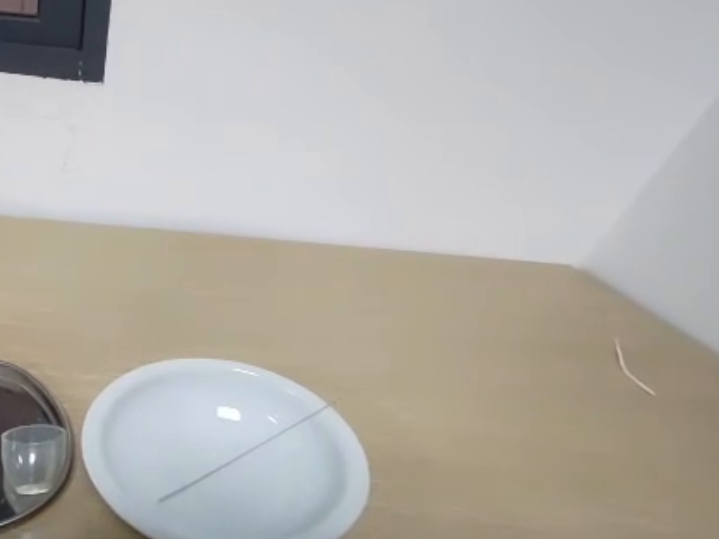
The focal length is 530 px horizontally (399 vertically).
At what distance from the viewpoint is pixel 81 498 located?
35.1 centimetres

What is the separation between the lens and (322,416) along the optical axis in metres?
0.443

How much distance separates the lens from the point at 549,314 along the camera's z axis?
2.961ft

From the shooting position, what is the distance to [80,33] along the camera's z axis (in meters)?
0.618

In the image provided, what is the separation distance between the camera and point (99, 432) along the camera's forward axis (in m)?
0.350

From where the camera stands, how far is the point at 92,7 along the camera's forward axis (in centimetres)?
59.7

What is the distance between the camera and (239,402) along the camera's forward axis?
417 mm

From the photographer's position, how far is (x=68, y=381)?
461mm
